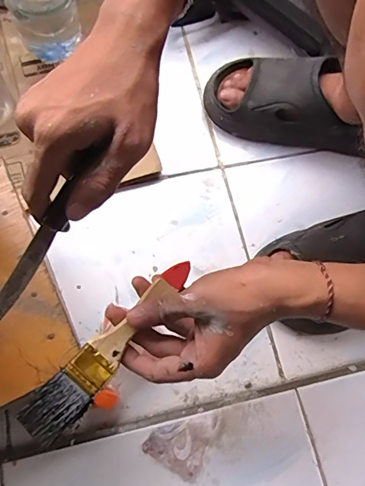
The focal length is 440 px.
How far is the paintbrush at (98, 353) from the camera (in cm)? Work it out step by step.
Edges: (190, 269), (27, 433)
Physical size across the line of sight: about 17.6 cm
Size in the image = sqrt((190 - 27)^2 + (433 - 269)^2) = 231 px
Distance = focal length * physical size / size in the image = 440 * 17.6 / 231 = 33.5 cm
